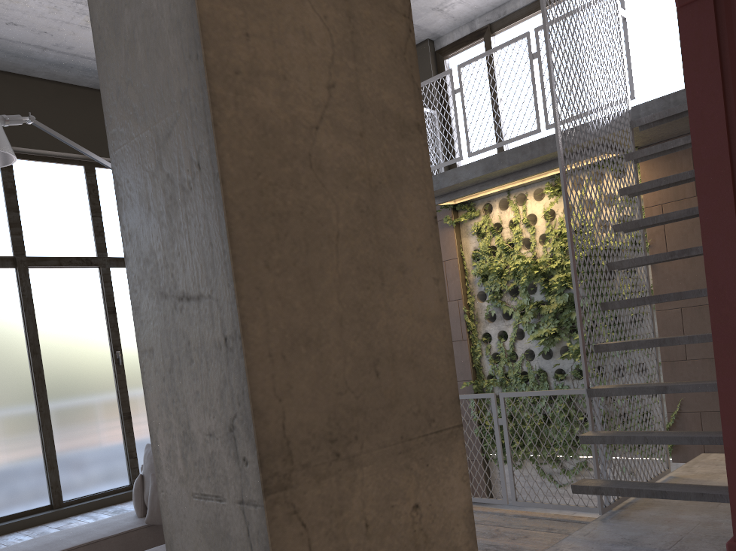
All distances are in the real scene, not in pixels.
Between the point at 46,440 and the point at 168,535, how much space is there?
727 cm

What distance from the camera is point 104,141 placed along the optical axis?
338 inches

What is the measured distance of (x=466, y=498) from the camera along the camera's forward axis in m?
1.33

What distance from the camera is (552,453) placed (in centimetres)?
715

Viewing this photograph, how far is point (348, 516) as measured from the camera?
3.57ft

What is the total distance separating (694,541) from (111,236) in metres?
7.43

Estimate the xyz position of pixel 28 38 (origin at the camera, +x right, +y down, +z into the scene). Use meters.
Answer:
(-3.51, -2.42, 7.28)

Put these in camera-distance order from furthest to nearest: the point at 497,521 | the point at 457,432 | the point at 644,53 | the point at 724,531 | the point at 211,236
the point at 644,53 > the point at 497,521 > the point at 724,531 > the point at 457,432 > the point at 211,236

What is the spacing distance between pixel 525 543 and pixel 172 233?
13.4ft

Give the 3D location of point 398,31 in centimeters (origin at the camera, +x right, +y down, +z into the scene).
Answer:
(6, -48, 140)

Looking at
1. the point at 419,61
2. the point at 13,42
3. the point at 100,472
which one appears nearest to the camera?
the point at 13,42

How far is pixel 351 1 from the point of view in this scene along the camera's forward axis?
1311mm

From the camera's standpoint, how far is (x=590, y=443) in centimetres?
429

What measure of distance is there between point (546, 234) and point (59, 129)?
19.2 feet

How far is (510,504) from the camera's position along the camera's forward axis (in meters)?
7.75

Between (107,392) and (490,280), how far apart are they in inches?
194

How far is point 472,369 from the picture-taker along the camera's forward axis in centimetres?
803

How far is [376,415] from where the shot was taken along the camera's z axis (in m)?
1.18

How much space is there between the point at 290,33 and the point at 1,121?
162 inches

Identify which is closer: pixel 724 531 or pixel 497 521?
pixel 724 531

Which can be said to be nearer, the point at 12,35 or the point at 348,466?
the point at 348,466

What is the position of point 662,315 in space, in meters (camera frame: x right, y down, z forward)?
(2.86, 0.39, 6.41)
